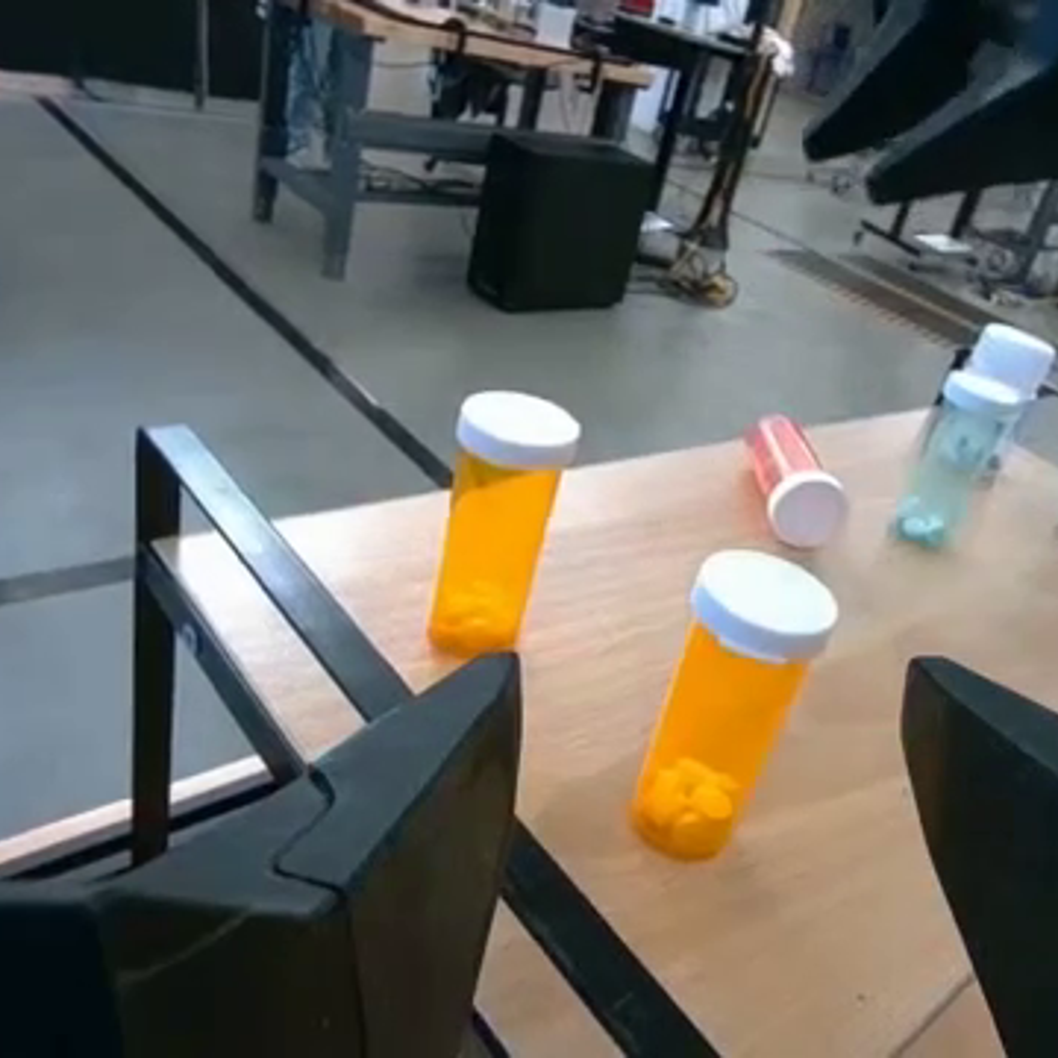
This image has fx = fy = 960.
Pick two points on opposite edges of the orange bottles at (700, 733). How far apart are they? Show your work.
Actual size: about 6.7 cm
Endpoints: (646, 846), (785, 560)
Size in pixels = sqrt((785 - 646)^2 + (846 - 560)^2) = 318 px
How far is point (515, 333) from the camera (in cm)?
321.0
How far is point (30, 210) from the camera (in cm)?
298.3
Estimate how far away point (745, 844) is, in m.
0.206
